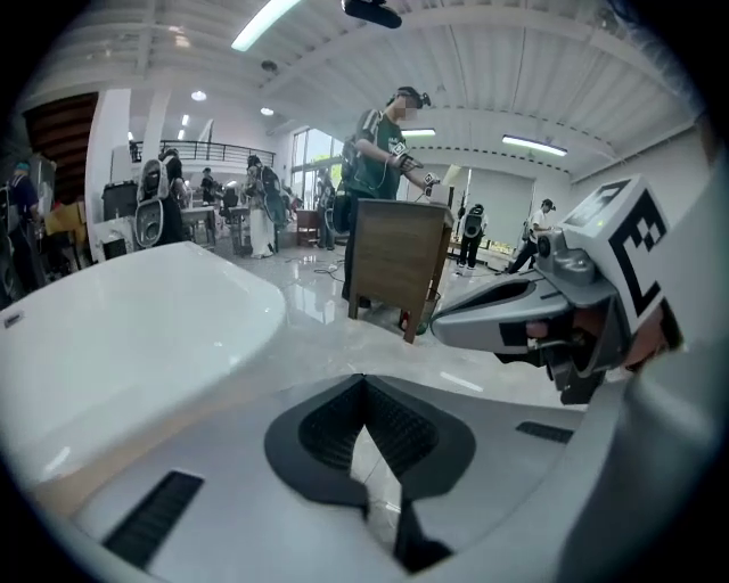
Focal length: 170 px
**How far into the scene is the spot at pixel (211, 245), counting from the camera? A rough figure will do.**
The image puts the spot at pixel (211, 245) at a depth of 2.0 m.

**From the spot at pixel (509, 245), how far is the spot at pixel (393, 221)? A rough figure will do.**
The direct distance between the spot at pixel (509, 245) and the spot at pixel (393, 221) works out to 4.8 m.

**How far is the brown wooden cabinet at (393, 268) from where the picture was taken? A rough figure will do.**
From the look of it, the brown wooden cabinet at (393, 268) is 0.9 m from the camera.

